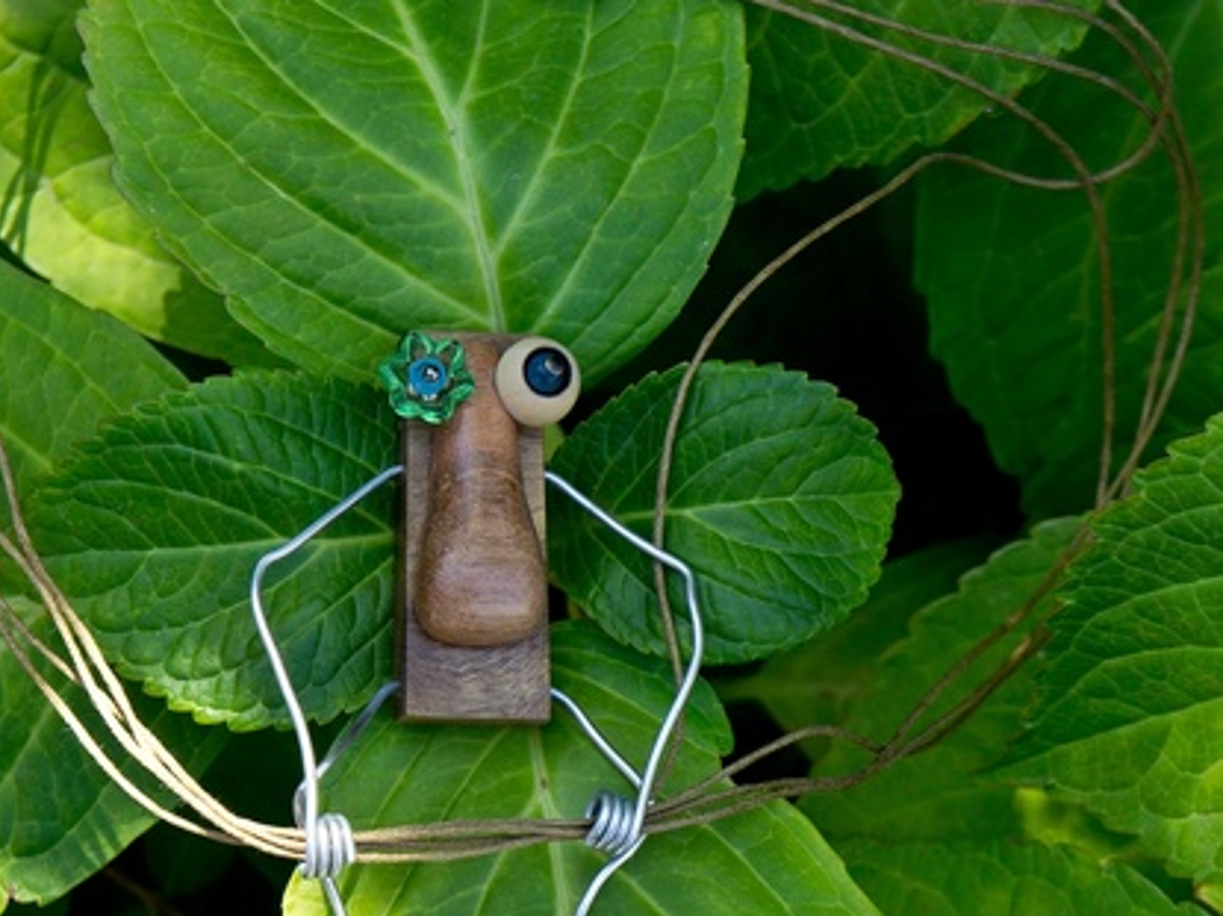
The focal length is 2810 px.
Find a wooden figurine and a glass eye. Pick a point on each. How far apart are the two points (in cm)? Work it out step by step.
Wooden figurine: pixel (475, 522), depth ≈ 35.9 cm
Glass eye: pixel (537, 381), depth ≈ 36.4 cm
Gap across the image ≈ 2.0 cm
Depth gap = 36.4 - 35.9 = 0.5 cm
Distance = √(gap across the image² + depth gap²) = √(2.0² + 0.5²) = 2.1 cm
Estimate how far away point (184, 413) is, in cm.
36.7
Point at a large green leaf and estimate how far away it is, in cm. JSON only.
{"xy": [210, 534], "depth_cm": 36.6}
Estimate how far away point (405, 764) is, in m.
0.37
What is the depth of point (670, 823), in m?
0.37
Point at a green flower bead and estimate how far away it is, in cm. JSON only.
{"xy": [425, 378], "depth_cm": 36.0}
